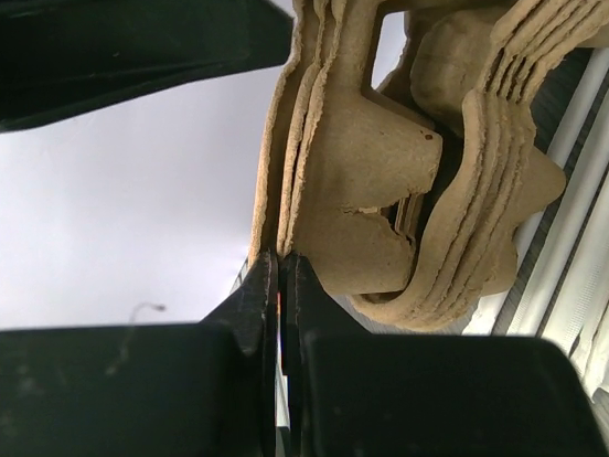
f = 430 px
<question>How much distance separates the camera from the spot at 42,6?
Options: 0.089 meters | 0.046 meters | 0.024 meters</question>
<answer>0.089 meters</answer>
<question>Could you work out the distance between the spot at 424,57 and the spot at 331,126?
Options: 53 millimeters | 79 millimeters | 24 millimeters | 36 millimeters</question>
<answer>53 millimeters</answer>
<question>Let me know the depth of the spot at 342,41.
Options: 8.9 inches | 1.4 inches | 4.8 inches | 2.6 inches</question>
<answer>4.8 inches</answer>
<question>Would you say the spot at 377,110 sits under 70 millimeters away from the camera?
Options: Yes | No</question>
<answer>No</answer>
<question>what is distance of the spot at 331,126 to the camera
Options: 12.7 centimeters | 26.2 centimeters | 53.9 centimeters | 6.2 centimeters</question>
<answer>12.7 centimeters</answer>
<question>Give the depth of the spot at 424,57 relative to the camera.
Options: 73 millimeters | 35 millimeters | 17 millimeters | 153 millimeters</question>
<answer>153 millimeters</answer>
